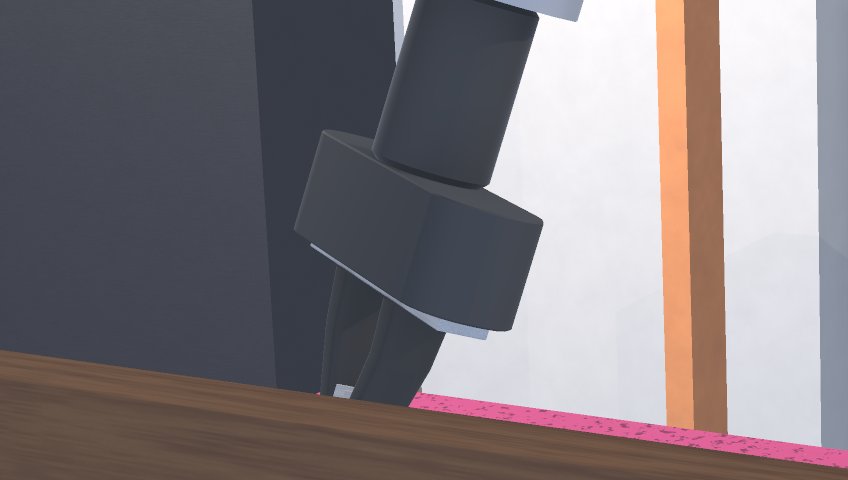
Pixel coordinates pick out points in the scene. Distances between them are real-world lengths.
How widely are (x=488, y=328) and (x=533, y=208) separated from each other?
3257mm

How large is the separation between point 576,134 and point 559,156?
5.2 centimetres

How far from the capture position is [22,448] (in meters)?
0.595

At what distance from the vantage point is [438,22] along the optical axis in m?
1.008

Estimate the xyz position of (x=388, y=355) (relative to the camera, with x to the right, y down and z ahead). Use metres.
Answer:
(-0.014, 0.047, 1.015)

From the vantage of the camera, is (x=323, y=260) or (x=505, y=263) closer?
(x=505, y=263)

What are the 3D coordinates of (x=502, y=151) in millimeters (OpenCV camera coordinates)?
(133, -150, 4239)

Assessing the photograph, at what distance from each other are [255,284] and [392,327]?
2.947 meters

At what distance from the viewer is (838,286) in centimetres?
404.2

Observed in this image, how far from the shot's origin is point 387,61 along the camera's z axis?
4.165 m

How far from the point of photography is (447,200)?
0.970 m

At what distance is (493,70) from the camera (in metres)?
1.010

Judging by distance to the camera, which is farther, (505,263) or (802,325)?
(802,325)

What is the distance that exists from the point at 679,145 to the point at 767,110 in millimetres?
617

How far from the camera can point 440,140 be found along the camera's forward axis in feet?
3.314

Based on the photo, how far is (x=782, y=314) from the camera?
402.1cm

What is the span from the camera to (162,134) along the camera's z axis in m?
3.983

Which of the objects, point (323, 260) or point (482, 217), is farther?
point (323, 260)

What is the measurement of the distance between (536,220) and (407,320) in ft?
0.232

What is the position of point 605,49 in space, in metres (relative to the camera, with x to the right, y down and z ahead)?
(0.297, -0.312, 4.089)

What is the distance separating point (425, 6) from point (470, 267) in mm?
115
